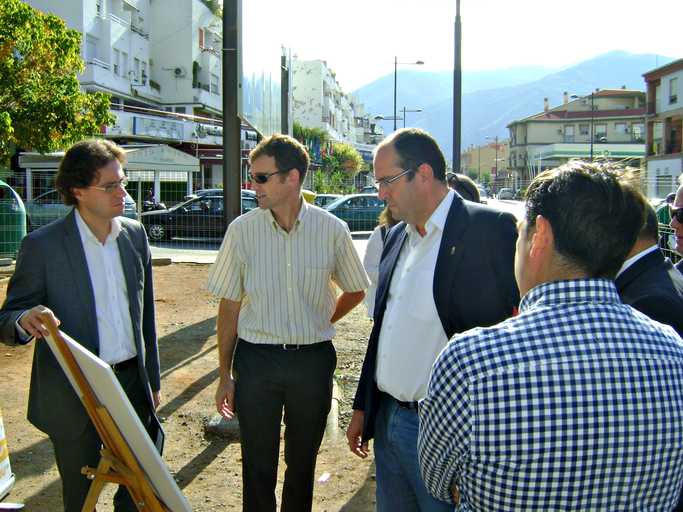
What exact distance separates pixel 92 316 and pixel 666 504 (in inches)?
93.6

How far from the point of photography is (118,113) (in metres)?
30.7

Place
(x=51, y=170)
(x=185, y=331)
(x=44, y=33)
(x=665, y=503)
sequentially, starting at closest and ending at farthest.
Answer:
(x=665, y=503), (x=185, y=331), (x=44, y=33), (x=51, y=170)

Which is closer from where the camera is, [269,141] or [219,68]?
[269,141]

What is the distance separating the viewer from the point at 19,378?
5.76 metres

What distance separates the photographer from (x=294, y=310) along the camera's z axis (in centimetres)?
297

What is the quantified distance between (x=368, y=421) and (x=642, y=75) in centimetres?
6157

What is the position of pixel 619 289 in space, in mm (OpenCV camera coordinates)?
(1013, 122, 2158)

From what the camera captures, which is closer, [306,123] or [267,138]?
[267,138]

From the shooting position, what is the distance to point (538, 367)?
130 centimetres

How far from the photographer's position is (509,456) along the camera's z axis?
1313 mm

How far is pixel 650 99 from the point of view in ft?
180

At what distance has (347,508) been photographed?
3.67 m

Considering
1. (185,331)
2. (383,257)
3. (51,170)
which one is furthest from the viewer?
(51,170)

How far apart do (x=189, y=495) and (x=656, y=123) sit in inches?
2353

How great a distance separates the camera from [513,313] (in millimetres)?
2359

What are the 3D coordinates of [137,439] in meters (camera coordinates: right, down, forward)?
(-0.72, 0.65, 2.08)

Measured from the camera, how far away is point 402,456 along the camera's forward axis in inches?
89.8

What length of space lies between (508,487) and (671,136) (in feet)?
193

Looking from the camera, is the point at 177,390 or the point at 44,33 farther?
the point at 44,33

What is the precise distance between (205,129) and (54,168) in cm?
1962

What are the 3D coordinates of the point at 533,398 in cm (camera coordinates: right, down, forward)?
(42, 31, 129)

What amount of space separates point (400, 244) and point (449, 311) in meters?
0.48
